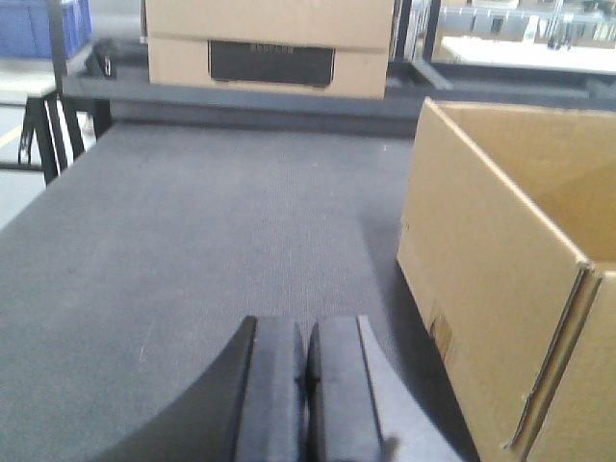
Input: need distance point (x=406, y=357) to point (x=381, y=96)
[mm]
Output: roughly 668 mm
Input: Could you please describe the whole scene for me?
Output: A dark gripper reaches in from the bottom edge over a flat, dark grey surface. An open brown cardboard box stands on the right, and another cardboard box with a dark opening or patch on its side is at the back. Parts of other furniture and a blue object are visible in the background.
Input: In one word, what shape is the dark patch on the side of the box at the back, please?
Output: Rectangular
Input: Quick one: depth of the carton located at (x=500, y=290) (mm)?
Output: roughly 322 mm
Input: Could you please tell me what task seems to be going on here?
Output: Possibly moving items to or from a box
Input: Camera-to-point located at (x=213, y=250) range (mm)?
Output: roughly 593 mm
